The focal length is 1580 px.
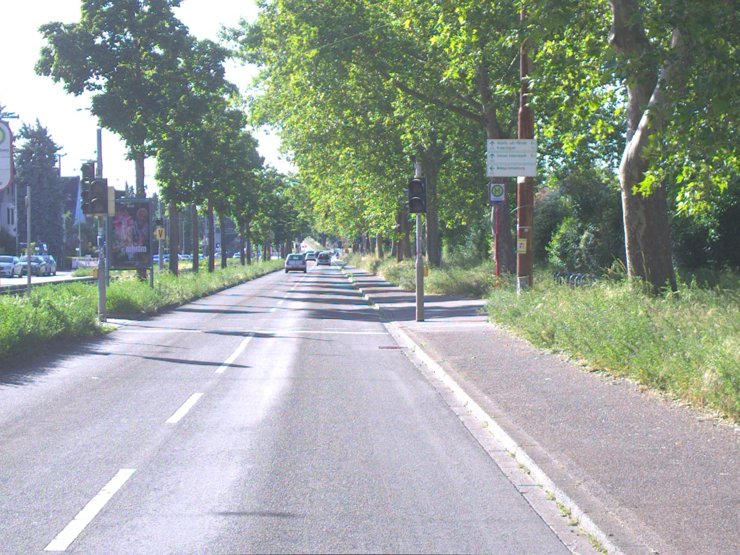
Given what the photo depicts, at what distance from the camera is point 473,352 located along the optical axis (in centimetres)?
2143

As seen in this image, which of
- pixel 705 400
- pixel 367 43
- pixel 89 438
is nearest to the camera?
pixel 89 438

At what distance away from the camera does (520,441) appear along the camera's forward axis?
12358 millimetres

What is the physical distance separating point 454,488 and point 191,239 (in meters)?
48.6

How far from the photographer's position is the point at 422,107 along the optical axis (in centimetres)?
5261

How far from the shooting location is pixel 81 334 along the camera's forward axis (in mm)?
25287

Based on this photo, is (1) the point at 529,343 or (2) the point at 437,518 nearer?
(2) the point at 437,518

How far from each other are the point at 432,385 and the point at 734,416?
533 cm

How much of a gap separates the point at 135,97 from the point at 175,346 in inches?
924

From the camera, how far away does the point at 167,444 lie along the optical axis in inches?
488

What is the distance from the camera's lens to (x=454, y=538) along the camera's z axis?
8533 mm

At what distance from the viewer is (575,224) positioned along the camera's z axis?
6940cm

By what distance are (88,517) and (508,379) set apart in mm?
8657

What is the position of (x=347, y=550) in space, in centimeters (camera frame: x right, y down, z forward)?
(-12, 139, 816)

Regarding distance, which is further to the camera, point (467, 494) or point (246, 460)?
point (246, 460)

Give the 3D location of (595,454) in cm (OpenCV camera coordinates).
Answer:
(158, 123, 1113)

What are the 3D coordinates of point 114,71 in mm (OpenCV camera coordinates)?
(-7578, -6083, 46929)

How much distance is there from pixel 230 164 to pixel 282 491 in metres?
56.9

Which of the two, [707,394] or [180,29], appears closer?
[707,394]

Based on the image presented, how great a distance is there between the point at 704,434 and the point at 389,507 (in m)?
3.53

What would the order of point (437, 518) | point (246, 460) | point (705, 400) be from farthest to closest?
1. point (705, 400)
2. point (246, 460)
3. point (437, 518)

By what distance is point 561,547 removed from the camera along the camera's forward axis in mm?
8314

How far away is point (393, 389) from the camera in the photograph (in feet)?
56.9
